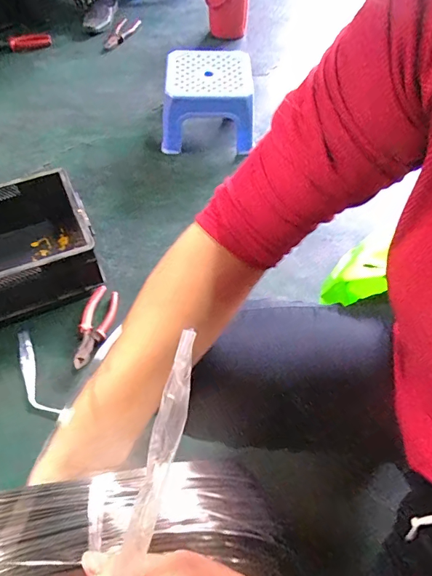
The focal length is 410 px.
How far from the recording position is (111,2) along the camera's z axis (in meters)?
1.435

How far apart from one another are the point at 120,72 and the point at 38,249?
0.742 m

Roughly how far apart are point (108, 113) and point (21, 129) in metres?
0.239

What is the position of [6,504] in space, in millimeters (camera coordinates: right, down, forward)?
(-138, 143, 273)

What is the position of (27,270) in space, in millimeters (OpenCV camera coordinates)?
(-320, -30, 698)

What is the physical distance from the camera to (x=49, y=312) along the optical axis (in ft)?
2.541

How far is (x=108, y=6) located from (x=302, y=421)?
1556 millimetres

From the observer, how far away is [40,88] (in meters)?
1.108

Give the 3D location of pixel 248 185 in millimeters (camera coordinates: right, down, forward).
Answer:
(24, -75, 301)

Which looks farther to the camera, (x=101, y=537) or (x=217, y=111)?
(x=217, y=111)

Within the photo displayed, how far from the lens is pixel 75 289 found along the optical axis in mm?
785

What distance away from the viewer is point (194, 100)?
95.1cm

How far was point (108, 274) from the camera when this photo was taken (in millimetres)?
831

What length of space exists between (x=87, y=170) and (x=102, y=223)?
7.46 inches

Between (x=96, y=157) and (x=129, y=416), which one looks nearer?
(x=129, y=416)

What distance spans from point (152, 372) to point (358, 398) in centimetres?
25.0

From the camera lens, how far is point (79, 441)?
0.990 ft

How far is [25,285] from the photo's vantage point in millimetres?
732

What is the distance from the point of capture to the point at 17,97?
1079mm

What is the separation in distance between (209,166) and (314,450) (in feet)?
2.524

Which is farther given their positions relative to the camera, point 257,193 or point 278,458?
point 278,458

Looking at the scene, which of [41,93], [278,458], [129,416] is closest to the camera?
[129,416]

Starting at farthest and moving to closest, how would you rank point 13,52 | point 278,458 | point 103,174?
point 13,52, point 103,174, point 278,458
